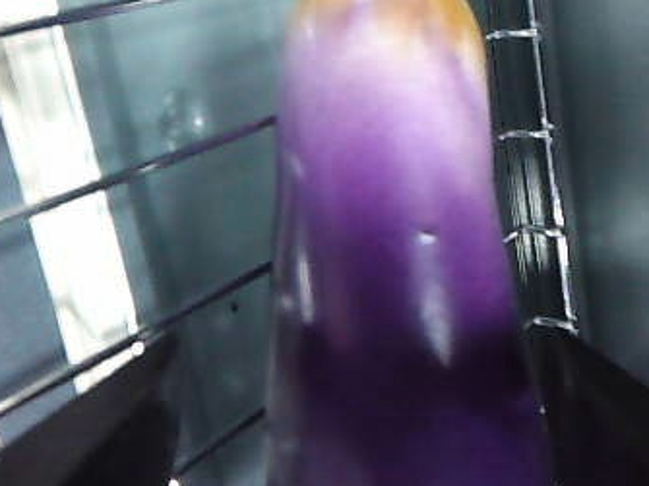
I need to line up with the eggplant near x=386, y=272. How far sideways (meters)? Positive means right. 0.002
